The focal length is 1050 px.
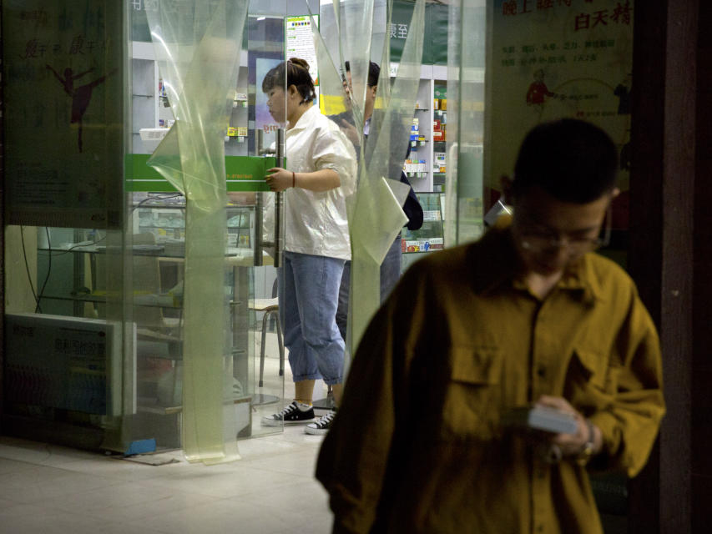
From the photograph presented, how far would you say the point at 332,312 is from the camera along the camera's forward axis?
5.23m

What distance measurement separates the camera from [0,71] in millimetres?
5170

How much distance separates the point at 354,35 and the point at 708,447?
2693 mm

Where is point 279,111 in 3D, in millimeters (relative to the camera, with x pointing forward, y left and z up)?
(4974, 365, 740)

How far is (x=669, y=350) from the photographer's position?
3104mm

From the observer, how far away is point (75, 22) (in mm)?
4868

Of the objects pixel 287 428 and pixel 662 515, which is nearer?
pixel 662 515

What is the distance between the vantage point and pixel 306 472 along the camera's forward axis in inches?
178

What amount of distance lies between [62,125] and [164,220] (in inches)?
28.2

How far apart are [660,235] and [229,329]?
2453 millimetres

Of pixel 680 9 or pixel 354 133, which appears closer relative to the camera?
pixel 680 9

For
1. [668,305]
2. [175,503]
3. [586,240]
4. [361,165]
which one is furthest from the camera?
[361,165]

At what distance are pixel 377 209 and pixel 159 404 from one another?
135cm

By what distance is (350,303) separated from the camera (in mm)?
4918

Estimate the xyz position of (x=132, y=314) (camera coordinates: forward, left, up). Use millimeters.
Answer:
(4781, 1022, -215)

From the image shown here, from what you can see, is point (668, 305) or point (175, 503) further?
point (175, 503)

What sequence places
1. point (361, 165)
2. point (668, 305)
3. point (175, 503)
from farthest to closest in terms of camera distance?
point (361, 165), point (175, 503), point (668, 305)

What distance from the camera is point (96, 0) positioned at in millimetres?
4762

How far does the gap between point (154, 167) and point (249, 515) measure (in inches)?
61.8

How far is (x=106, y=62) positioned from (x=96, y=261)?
933 millimetres

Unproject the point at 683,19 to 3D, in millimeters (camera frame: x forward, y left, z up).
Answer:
(3071, -962, 728)

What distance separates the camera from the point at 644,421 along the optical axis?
159 centimetres

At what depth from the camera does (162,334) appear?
484 centimetres
